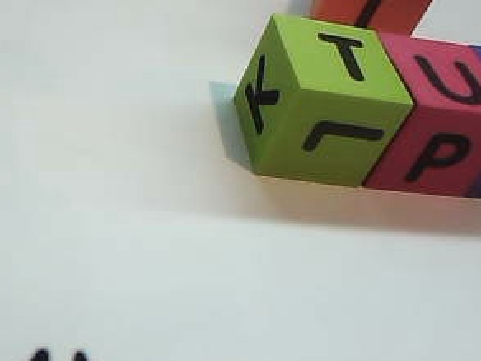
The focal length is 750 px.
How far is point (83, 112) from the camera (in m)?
0.320
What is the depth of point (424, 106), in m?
0.302
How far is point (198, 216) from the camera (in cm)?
29.1
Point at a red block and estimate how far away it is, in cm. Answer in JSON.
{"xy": [463, 119], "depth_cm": 30.9}
